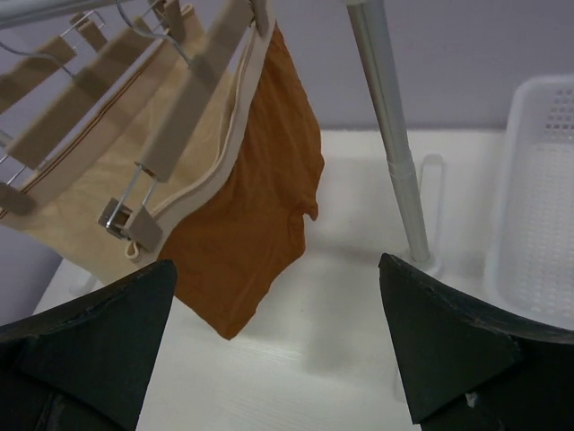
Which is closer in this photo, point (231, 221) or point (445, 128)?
point (231, 221)

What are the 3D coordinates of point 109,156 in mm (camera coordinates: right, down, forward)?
(-204, -70, 401)

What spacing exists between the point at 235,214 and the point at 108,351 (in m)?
0.29

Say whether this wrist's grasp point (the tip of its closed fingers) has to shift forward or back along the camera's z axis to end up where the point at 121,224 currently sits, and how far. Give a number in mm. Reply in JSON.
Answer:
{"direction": "forward", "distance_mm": 95}

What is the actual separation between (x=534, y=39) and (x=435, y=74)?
12.7 centimetres

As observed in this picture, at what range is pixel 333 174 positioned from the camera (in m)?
0.65

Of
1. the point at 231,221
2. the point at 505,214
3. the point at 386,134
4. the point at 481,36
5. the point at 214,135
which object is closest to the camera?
the point at 386,134

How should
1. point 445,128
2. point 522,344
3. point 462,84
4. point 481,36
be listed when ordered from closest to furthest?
point 522,344 → point 481,36 → point 462,84 → point 445,128

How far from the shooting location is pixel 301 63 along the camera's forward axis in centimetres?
58.7

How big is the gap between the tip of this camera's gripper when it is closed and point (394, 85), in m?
0.16

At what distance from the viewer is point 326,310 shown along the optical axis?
0.54 m

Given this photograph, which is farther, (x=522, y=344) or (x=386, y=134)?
(x=386, y=134)

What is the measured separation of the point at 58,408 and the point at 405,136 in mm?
273

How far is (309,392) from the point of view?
49.5 cm

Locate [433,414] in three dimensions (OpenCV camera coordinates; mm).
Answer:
(39, 53, 95)

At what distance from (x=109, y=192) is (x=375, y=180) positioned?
420 millimetres

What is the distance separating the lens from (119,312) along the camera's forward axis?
0.328 ft

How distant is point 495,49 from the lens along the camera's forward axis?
1.550ft

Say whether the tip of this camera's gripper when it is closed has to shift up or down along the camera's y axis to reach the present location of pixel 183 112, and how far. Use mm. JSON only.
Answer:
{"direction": "up", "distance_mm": 101}

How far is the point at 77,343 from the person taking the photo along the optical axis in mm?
80

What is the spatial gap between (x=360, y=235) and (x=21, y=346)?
543mm

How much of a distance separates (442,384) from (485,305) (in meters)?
0.02

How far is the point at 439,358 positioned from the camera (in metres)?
0.09

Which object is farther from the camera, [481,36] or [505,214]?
[481,36]

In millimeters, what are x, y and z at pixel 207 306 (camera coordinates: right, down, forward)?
(-89, 97, 387)

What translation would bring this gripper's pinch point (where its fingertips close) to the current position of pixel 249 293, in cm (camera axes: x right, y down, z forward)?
(-4.5, 7.7, 30.5)

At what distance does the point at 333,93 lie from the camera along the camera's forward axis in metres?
0.63
